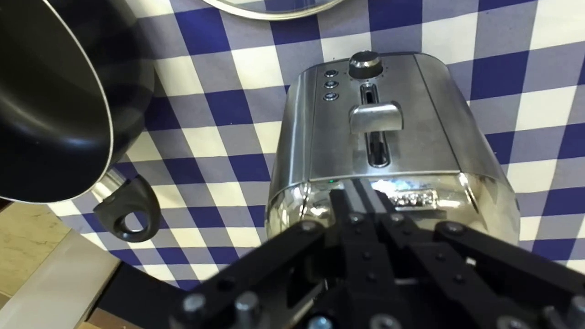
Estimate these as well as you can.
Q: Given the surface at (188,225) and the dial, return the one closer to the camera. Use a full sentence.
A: In the depth comparison of the surface at (188,225) and the dial, the closer one is the dial.
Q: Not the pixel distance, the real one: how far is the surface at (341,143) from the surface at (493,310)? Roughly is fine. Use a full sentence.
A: A string stretched from the surface at (341,143) to the surface at (493,310) would measure 0.13 meters.
